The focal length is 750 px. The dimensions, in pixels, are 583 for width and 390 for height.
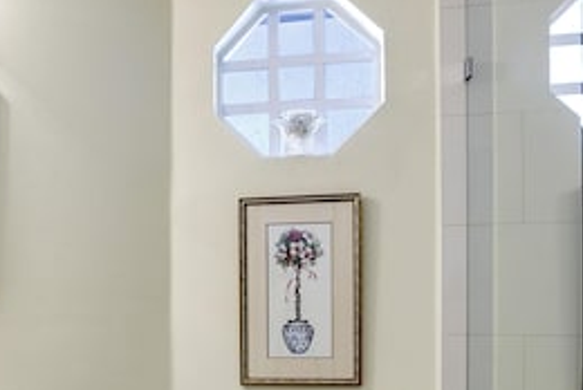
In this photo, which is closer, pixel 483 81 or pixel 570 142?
pixel 570 142

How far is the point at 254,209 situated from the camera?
2.35 metres

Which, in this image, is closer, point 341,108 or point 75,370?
point 75,370

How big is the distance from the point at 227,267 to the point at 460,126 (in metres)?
0.78

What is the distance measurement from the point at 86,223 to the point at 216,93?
596mm

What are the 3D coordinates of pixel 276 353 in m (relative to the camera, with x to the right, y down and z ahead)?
(-0.05, 0.48, 2.30)

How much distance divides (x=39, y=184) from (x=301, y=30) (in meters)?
0.97

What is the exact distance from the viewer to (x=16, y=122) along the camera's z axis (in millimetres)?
2012

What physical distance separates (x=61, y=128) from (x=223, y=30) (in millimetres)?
619

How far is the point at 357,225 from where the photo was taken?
2.32m

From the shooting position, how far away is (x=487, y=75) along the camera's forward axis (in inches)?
90.3

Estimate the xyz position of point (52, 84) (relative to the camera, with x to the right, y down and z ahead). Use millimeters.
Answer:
(-675, -318, 2100)

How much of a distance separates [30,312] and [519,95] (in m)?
1.40

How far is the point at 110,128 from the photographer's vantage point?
7.31 feet

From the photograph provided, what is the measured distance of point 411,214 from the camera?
2.36m

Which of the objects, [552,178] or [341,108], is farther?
[341,108]

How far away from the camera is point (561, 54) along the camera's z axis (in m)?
1.94

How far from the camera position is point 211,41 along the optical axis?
2421 millimetres

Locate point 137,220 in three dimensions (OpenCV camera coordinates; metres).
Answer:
(-0.47, 0.08, 2.27)

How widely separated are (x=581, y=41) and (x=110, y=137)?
1205mm

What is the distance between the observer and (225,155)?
7.82ft
